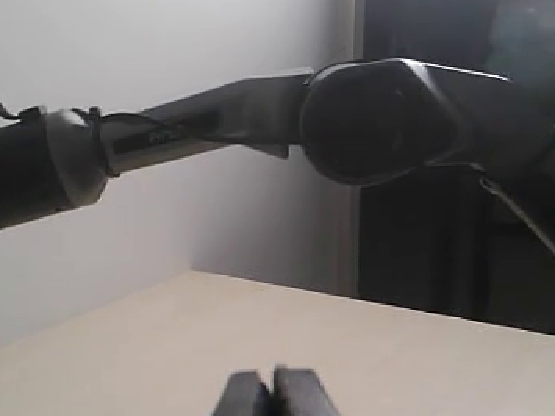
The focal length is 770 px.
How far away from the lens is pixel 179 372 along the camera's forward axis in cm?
83.2

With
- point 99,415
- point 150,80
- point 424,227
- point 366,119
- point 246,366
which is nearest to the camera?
point 366,119

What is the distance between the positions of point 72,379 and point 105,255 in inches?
9.78

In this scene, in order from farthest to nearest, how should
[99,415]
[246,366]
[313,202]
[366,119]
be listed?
[313,202], [246,366], [99,415], [366,119]

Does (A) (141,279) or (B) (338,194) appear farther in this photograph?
(B) (338,194)

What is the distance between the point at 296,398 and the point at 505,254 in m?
2.371

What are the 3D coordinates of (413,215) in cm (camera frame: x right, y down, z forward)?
(35.5, 1.9, 201.3)

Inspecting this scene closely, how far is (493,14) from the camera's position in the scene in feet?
5.553

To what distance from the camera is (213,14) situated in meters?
1.162

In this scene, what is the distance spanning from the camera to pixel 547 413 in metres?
0.736

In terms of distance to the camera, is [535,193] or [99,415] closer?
[535,193]

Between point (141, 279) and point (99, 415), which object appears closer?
point (99, 415)

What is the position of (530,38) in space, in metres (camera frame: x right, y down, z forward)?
(0.550, -0.369, 1.702)

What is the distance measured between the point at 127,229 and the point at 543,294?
5.492 ft

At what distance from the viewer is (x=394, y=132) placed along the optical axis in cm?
41.0

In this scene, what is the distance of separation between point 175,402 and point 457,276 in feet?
5.370

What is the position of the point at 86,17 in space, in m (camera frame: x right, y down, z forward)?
(-0.237, -0.236, 0.958)

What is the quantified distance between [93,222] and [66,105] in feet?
0.518

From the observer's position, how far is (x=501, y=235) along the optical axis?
2334 mm

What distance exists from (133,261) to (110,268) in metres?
0.048

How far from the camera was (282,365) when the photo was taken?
852 mm

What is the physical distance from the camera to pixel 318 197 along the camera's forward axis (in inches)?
59.93

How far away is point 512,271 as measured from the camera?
2388 mm
